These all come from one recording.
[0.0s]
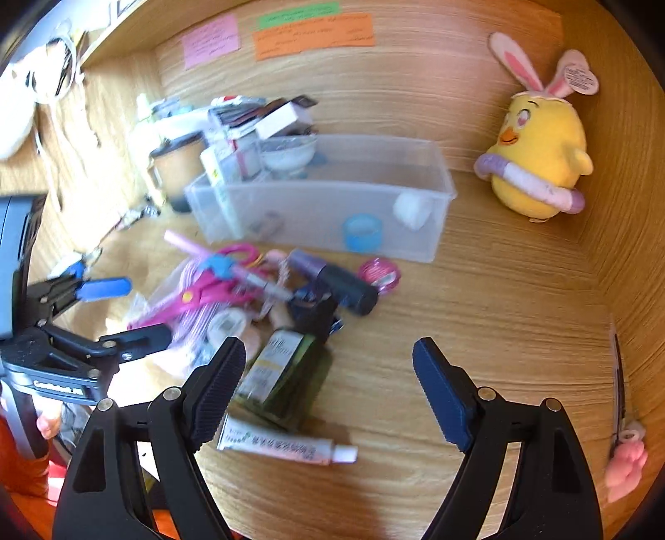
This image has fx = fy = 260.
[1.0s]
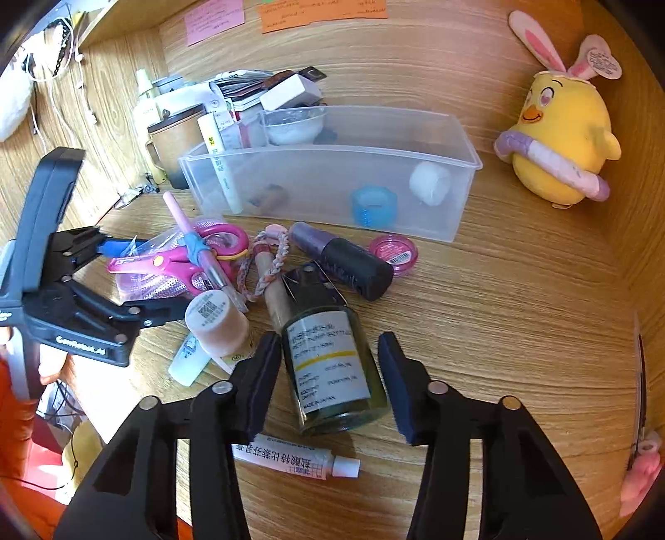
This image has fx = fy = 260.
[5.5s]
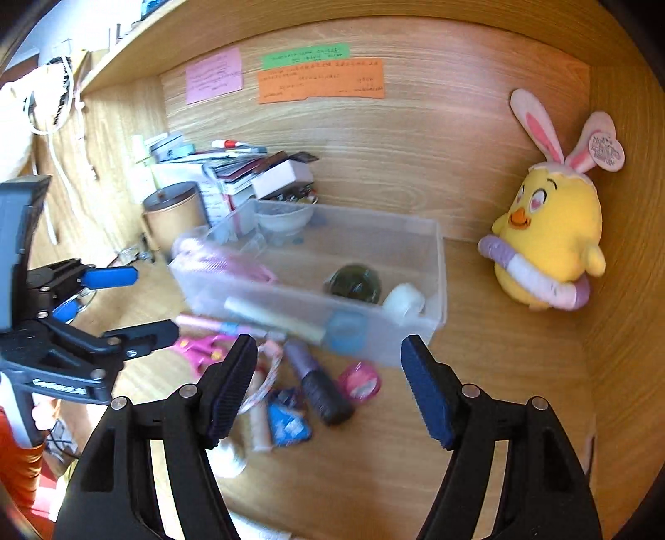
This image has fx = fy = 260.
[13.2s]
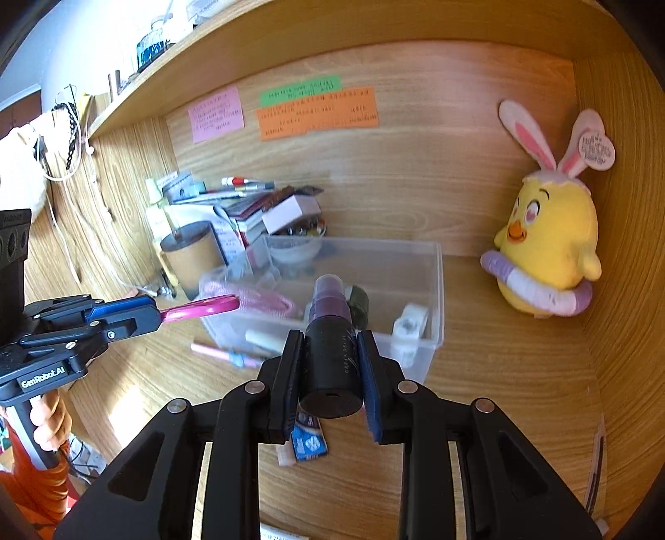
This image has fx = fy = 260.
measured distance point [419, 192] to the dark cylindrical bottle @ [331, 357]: 33.8 centimeters
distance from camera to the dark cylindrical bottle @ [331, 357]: 9.7 centimeters
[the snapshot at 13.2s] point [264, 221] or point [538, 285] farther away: point [264, 221]
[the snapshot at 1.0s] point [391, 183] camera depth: 16.9 centimeters
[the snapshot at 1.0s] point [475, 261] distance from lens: 17.6 centimeters
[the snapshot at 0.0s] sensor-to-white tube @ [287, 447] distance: 11.5 centimeters
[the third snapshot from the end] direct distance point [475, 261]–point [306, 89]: 31.4 centimeters
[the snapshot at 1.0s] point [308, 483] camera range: 9.3 centimeters
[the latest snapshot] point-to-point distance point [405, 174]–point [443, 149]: 7.1 centimeters
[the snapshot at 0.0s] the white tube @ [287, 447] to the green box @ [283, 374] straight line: 4.4 centimeters
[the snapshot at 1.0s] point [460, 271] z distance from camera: 17.1 centimeters
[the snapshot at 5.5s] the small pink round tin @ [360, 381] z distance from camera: 19.8 centimeters
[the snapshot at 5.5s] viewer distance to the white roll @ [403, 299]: 23.1 centimeters
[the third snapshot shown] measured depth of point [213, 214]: 38.2 centimeters
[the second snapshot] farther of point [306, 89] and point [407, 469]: point [306, 89]
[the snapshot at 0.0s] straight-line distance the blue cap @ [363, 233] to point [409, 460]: 18.0 centimeters
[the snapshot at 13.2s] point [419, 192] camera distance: 36.1 centimeters
